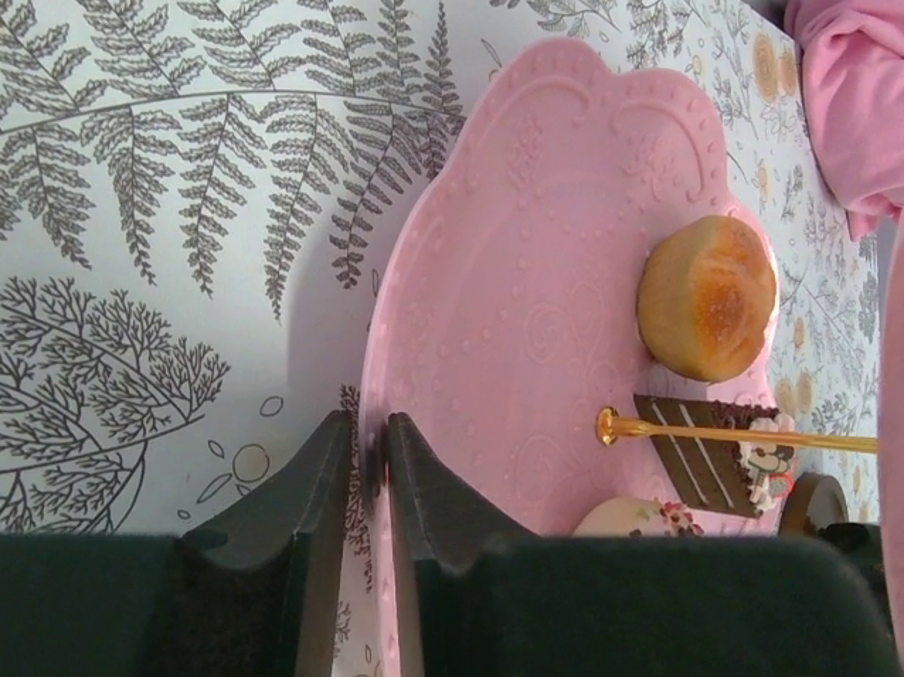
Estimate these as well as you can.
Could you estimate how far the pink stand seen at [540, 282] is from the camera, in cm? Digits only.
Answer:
20.1
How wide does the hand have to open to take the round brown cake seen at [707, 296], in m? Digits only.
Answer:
0.050
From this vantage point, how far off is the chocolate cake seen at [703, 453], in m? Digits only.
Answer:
0.228
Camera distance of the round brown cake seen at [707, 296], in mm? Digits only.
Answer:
215
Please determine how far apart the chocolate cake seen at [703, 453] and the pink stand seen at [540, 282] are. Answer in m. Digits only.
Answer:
0.096
